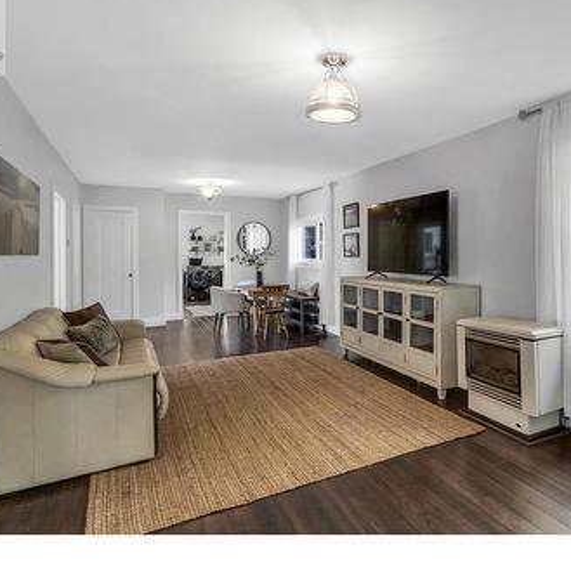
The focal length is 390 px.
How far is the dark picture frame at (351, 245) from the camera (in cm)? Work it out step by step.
Edge pixels: (351, 232), (351, 257)
Real size ≈ 37.5 cm
Apparent size = 257 - 232 = 25 px
Depth = focal length * real size / apparent size = 390 * 37.5 / 25 = 585.0 cm
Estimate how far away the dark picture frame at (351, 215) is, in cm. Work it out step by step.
Edge pixels: (350, 203), (350, 229)
Real size ≈ 37.6 cm
Apparent size = 229 - 203 = 26 px
Depth = focal length * real size / apparent size = 390 * 37.6 / 26 = 564.0 cm
